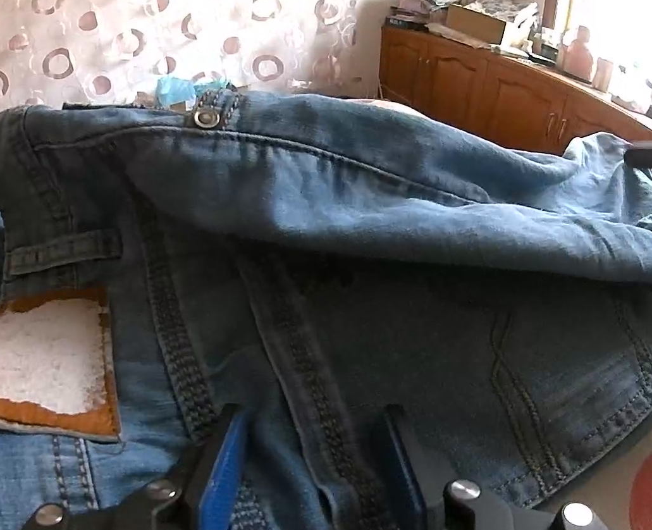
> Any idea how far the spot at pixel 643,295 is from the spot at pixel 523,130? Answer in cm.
They're about 141.7 centimetres apart.
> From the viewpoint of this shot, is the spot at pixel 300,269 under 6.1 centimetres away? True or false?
False.
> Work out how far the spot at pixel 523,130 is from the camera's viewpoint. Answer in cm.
I'd estimate 130.7 centimetres.
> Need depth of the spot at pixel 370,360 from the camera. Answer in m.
0.109 metres, roughly.
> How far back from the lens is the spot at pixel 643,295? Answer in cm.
Around 14.7 centimetres.
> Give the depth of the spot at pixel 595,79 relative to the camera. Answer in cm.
About 110.4 centimetres from the camera.
